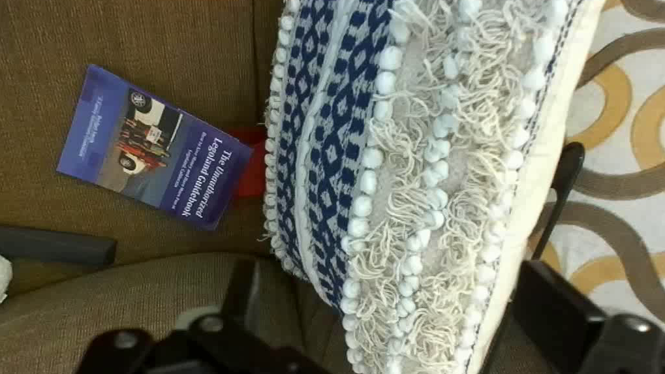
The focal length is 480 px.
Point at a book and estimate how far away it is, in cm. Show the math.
Pixel: (141, 149)
Edge pixels: (73, 117), (237, 181)
Span in pixels = √((237 - 73)² + (181 - 117)²) = 176 px
Actual span ≈ 23.0 cm
Depth = focal length × actual span / span in pixels = 480 × 23.0 / 176 = 62.7 cm
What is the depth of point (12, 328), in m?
0.647
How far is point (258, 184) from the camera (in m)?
0.685
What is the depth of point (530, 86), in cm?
29.0
